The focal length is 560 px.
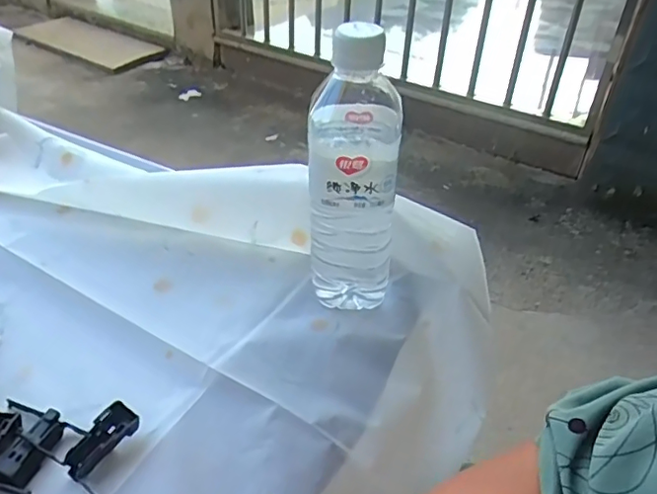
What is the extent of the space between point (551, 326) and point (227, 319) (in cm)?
91.4

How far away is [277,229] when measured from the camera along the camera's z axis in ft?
1.60

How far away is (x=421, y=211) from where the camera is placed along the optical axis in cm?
50.3

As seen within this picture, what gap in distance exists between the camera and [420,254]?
0.44 meters

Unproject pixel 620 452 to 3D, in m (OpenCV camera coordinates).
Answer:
(0.137, 0.097, 0.261)

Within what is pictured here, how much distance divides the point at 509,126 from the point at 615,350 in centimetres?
73.8

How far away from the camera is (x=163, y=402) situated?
37.5cm

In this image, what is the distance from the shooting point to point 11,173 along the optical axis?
579mm

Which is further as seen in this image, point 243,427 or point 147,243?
point 147,243

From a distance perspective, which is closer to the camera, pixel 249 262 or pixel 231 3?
pixel 249 262

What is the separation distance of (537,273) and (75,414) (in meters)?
1.12

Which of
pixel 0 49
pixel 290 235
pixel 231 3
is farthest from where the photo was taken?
pixel 231 3

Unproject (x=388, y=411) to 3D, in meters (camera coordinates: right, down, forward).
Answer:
(0.041, 0.113, 0.381)

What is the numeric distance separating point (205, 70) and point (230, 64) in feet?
0.37

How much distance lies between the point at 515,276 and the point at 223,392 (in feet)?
3.40

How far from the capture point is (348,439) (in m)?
0.36

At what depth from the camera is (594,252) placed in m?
1.33

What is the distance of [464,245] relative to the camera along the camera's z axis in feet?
1.58

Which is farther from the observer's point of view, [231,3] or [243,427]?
[231,3]

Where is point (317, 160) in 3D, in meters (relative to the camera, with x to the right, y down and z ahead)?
(-0.007, -0.055, 0.357)

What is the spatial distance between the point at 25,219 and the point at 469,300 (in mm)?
408

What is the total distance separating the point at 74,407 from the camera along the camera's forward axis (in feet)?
1.23

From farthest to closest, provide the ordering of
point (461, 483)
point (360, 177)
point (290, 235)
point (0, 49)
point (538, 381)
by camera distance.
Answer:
1. point (538, 381)
2. point (0, 49)
3. point (290, 235)
4. point (360, 177)
5. point (461, 483)
